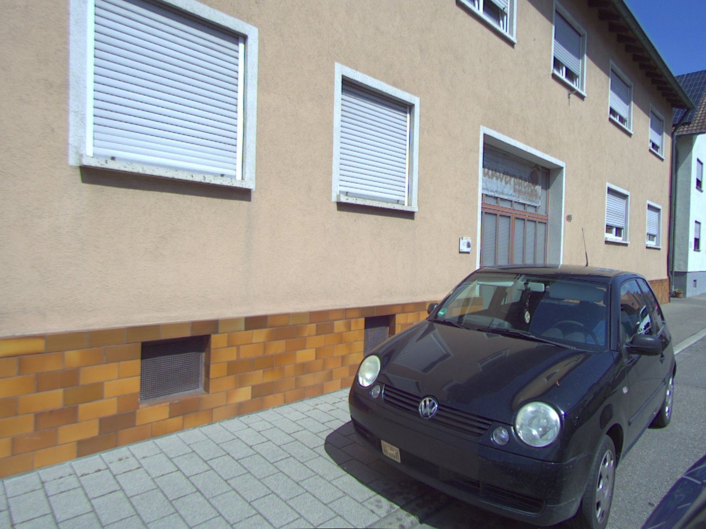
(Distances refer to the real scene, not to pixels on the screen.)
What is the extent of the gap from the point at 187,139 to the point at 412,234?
2.99 m

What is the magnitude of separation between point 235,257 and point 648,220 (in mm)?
14351

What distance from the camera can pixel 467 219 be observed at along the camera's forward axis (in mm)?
6476

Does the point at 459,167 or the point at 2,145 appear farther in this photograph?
the point at 459,167

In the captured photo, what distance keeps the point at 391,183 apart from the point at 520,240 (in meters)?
4.06

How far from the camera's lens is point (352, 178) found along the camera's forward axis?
496cm

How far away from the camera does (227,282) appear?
3806 millimetres

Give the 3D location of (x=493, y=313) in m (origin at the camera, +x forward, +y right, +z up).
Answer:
(4.47, 1.42, -0.47)

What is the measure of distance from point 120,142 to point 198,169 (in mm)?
626

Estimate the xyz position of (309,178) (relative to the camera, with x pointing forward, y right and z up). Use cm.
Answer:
(442, -44, 84)

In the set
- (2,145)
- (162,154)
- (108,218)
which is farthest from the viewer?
(162,154)

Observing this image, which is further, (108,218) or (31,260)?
(108,218)

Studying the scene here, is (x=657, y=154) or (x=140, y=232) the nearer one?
(x=140, y=232)

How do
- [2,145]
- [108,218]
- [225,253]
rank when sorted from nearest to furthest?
[2,145] → [108,218] → [225,253]

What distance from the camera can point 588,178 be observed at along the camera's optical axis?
32.6ft

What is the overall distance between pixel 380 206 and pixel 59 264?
3.25 m

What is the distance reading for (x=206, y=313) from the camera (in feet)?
12.0

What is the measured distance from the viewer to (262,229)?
403 centimetres

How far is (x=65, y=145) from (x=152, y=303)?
1.22m

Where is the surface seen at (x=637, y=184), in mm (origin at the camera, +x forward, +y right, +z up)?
(12806, 8195, 2241)

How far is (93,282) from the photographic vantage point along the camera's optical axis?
3.07 metres

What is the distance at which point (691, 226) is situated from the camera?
1903cm

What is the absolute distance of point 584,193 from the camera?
9867 millimetres
